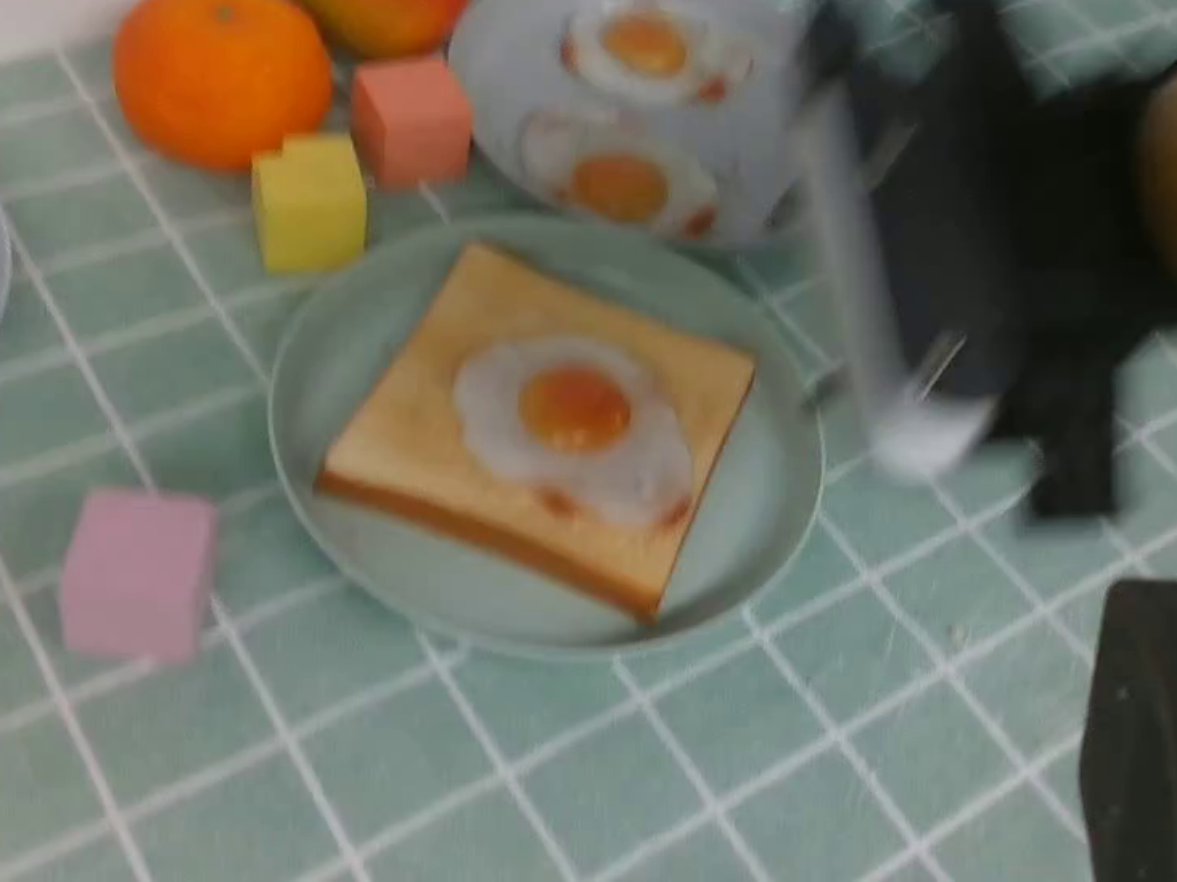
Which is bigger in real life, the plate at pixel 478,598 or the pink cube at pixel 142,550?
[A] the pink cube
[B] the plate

B

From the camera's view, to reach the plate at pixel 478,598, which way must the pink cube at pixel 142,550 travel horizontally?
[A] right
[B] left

A

